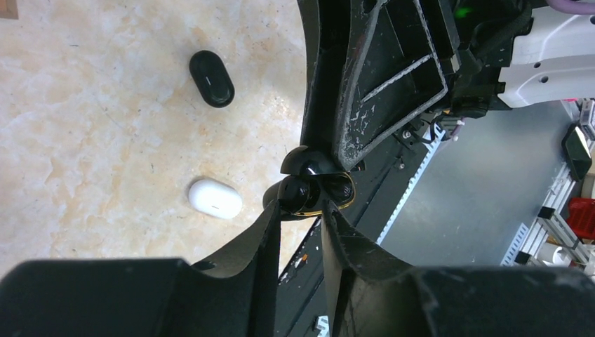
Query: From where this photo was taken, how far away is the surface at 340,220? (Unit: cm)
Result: 11.6 centimetres
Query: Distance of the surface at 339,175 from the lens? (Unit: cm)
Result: 15.5 centimetres
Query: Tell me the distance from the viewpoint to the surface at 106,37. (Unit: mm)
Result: 319 millimetres
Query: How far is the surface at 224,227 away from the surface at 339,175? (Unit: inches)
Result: 11.2 inches
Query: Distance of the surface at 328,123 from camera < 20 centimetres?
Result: Yes
